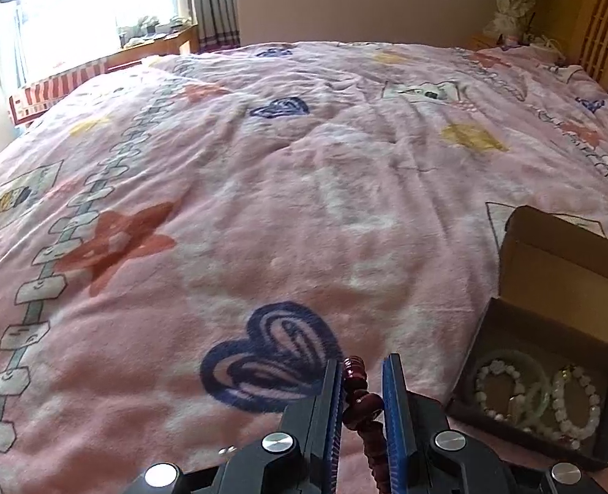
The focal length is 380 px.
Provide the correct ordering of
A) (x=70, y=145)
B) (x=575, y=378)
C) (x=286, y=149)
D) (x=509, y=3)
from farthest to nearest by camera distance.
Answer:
1. (x=509, y=3)
2. (x=70, y=145)
3. (x=286, y=149)
4. (x=575, y=378)

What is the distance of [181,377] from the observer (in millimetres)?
293

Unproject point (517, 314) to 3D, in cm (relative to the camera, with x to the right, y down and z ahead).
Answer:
(18.1, 5.6, 28.1)

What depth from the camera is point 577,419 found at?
0.742ft

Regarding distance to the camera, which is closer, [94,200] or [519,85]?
[94,200]

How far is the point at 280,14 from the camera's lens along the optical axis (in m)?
1.64

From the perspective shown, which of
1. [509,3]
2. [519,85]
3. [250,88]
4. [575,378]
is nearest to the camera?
[575,378]

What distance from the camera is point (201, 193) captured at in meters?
0.51

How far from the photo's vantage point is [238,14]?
165.4 centimetres

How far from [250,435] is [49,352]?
230mm

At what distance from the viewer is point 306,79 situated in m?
0.87

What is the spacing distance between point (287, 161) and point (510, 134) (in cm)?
43.1

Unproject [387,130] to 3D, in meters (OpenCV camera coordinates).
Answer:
(0.140, -0.205, 0.623)

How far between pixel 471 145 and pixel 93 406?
64.2 cm

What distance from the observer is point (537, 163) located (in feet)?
1.75

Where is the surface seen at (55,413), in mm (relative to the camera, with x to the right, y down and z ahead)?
(-231, 139, 261)

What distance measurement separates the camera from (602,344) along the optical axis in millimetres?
239

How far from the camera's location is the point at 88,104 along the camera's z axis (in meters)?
0.91

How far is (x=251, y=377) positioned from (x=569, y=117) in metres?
0.96

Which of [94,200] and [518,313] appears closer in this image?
[518,313]

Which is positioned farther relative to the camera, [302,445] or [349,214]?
[349,214]

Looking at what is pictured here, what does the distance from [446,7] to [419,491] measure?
204.1 centimetres

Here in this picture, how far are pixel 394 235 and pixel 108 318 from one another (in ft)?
1.03
